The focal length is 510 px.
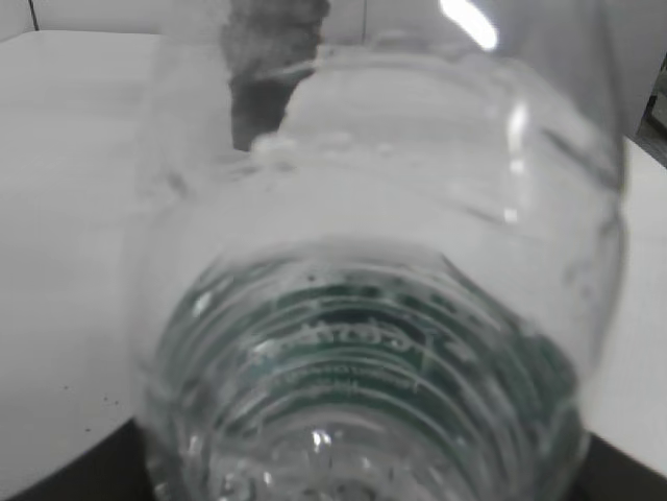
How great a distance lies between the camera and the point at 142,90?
1.491 feet

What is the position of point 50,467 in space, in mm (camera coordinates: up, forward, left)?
(-69, 153, 84)

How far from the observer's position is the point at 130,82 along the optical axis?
471 millimetres

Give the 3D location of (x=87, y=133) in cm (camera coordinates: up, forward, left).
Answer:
(7.1, 36.8, 17.6)

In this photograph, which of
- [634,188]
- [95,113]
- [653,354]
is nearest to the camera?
[653,354]

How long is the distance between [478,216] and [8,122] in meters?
0.336

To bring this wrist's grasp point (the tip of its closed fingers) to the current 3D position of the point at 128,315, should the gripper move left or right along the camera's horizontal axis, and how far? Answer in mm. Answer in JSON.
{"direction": "left", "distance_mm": 86}

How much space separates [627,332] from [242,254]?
0.565 ft

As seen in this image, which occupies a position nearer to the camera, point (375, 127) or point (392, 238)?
point (392, 238)

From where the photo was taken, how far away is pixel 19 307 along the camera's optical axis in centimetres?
21.1

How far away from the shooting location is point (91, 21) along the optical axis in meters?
0.639

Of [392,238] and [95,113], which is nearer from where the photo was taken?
[392,238]

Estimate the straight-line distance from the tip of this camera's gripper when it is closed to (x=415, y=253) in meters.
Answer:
0.139

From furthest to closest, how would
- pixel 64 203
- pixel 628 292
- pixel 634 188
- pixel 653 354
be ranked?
pixel 634 188
pixel 64 203
pixel 628 292
pixel 653 354

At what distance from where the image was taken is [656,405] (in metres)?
0.184

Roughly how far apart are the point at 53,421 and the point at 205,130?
0.237 metres

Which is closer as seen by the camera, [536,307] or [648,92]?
[536,307]

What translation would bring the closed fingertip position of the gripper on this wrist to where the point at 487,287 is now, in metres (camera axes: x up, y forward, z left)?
(0.007, 0.113, -0.068)

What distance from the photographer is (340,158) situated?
1.109ft

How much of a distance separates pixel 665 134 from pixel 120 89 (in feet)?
7.210

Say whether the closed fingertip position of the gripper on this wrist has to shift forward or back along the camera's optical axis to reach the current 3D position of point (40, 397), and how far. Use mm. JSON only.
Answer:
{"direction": "forward", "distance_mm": 53}

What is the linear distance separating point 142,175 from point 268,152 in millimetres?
80

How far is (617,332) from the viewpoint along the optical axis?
0.217 metres

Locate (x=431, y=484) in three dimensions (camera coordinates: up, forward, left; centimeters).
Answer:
(-3.3, 6.8, -1.3)

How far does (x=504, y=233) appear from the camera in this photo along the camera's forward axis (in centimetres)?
27.4

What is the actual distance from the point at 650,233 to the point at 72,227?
311 mm

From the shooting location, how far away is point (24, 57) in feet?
1.711
